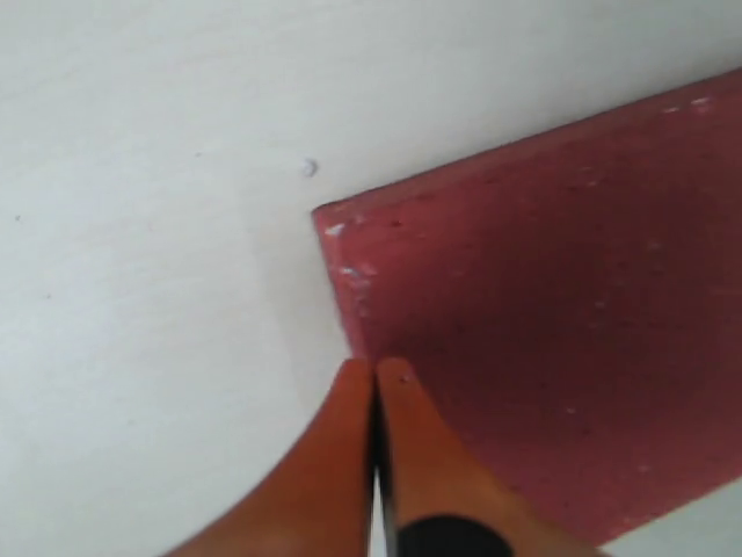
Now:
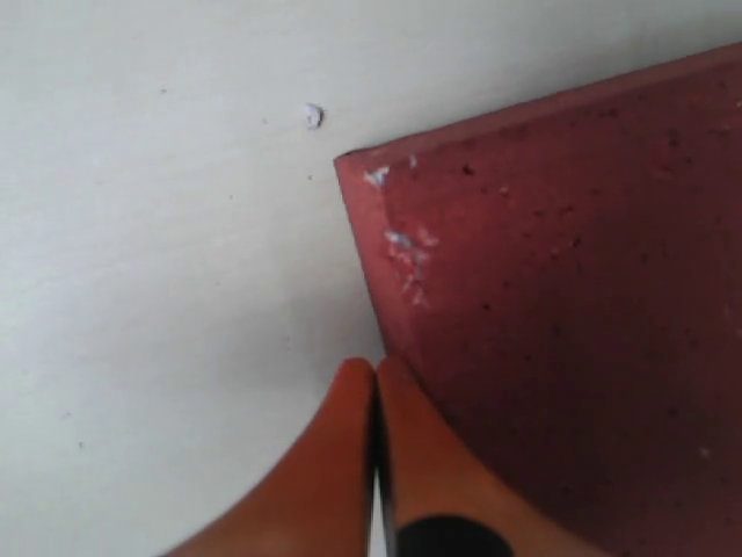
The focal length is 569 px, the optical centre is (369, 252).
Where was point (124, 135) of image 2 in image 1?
[165, 188]
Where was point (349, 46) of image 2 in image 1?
[333, 114]
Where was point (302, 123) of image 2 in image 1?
[299, 172]
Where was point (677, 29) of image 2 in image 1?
[588, 89]
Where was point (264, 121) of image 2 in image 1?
[271, 173]
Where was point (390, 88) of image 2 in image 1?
[366, 144]
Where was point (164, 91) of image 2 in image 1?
[194, 154]
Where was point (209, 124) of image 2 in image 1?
[229, 177]
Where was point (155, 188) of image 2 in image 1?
[189, 227]
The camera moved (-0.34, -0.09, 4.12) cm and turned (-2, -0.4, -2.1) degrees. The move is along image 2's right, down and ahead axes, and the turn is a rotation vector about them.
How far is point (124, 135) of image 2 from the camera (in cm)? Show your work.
Match in image 1: (165, 188)
Lens distortion: small
Corrected for the turn = (165, 188) rotated by (2, 0.4, 2.1) degrees = (171, 161)
Parallax in x = 171 - 124 = 47 px
Pixels from centre = 171 - 369 = -198 px
Depth = (focal length * move right - pixels from centre * move ahead) / parallax = (569 * (-0.34) - (-198) * 4.12) / 47 = (-193.46 - (-815.76)) / 47 = 622.3 / 47 = 13.2 cm
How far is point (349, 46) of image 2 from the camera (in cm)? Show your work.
Match in image 1: (333, 114)
Lens distortion: small
Corrected for the turn = (333, 114) rotated by (2, 0.4, 2.1) degrees = (342, 92)
Parallax in y = 92 - 46 = 46 px
Pixels from centre = 92 - 252 = -160 px
Depth = (focal length * move down - pixels from centre * move ahead) / parallax = (569 * (-0.09) - (-160) * 4.12) / 46 = (-51.21 - (-659.2)) / 46 = 607.99 / 46 = 13.2 cm
